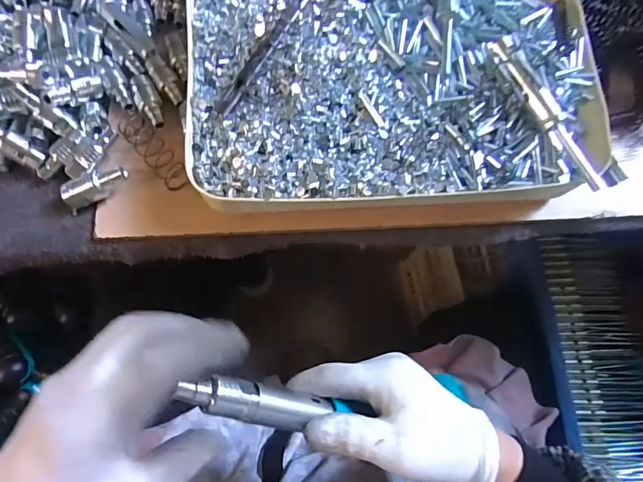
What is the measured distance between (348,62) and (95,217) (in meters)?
0.238

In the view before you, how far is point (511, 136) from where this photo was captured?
0.335 m

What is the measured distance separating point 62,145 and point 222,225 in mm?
151

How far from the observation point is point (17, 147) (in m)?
0.338

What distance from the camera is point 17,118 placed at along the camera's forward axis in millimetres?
361

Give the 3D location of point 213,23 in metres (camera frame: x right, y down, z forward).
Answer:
(-0.088, -0.172, 0.348)

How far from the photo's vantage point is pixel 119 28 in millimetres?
395

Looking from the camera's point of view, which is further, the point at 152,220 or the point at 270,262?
the point at 270,262

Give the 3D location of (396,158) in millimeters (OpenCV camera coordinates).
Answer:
(55, -60, 326)

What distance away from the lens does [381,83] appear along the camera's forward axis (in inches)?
13.47

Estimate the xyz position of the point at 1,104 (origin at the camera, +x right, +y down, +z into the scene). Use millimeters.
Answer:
(-264, -111, 343)

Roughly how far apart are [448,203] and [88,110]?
0.316 m

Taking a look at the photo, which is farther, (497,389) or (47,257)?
(497,389)

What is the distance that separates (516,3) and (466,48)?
0.291 feet

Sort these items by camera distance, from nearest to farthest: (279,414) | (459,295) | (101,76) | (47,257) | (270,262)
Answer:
1. (279,414)
2. (47,257)
3. (101,76)
4. (459,295)
5. (270,262)

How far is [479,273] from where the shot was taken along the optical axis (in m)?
0.728

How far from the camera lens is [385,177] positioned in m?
0.320

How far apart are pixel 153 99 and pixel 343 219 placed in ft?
0.649

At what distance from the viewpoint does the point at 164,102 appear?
1.235 feet

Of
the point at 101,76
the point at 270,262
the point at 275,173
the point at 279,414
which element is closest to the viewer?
the point at 279,414

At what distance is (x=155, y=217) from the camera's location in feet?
1.120

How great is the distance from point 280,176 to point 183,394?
0.164 meters

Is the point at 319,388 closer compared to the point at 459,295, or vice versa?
the point at 319,388
